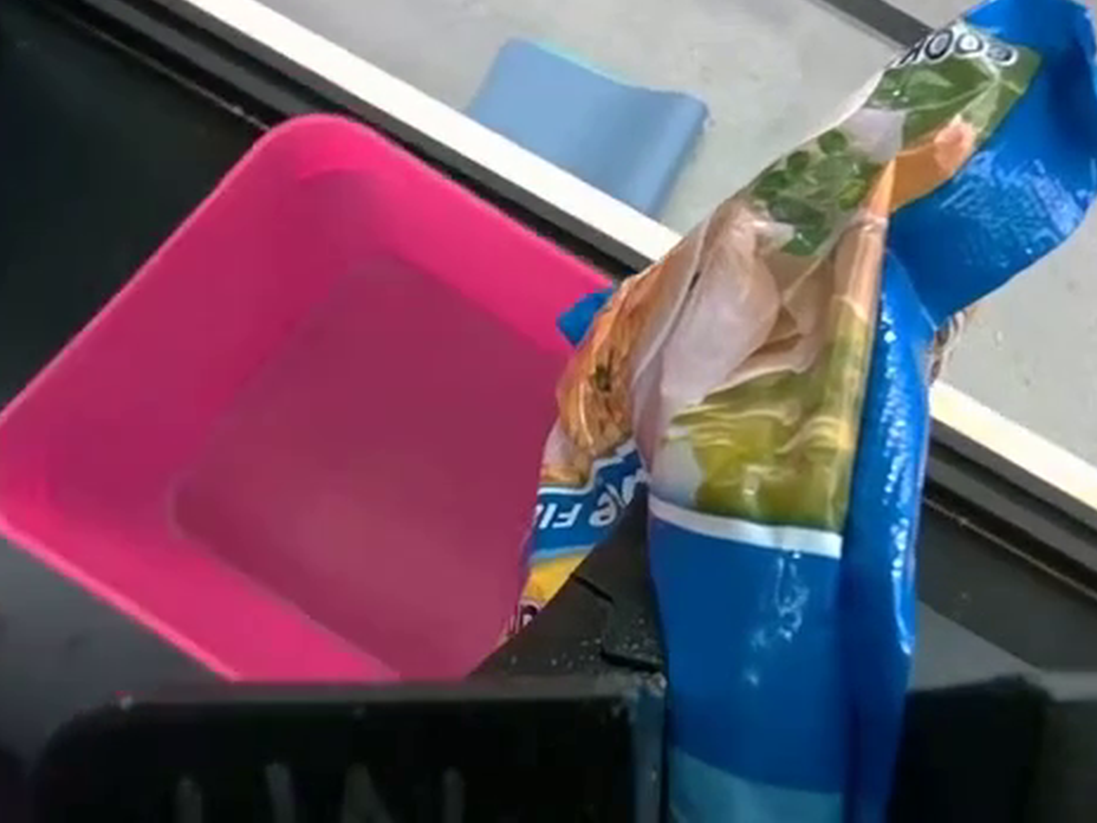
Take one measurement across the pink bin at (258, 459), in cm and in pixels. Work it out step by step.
Actual size ≈ 12.3 cm
Opposite edges: (174, 641), (464, 190)
Apparent size = √((464 - 174)² + (641 - 190)²) = 536 px
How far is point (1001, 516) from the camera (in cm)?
24.7
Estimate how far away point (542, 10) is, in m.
1.309
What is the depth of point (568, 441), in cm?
12.2
